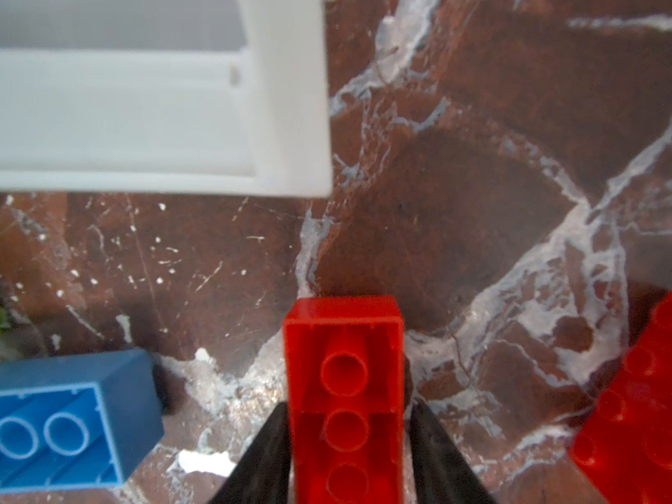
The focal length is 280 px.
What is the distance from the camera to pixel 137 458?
3.59 inches

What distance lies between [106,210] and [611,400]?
0.581ft

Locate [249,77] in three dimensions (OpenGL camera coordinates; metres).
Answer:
(-0.013, 0.024, -0.043)

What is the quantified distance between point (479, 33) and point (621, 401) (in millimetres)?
115

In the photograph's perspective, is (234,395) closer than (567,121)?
No

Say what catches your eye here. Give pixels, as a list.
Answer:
- red lego (345, 349)

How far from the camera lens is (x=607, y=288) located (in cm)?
9.0

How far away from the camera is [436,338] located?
0.097 meters

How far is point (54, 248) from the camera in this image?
0.103 m

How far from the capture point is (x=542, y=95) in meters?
0.083

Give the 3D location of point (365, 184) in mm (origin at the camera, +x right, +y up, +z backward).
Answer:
(10, 20, -91)

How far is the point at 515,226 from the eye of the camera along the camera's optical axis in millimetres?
89

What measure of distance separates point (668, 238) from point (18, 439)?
0.693 feet

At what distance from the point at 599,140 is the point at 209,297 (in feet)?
0.442

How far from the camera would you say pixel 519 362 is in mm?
95

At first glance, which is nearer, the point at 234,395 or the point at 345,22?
the point at 345,22

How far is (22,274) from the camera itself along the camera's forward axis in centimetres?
10.5
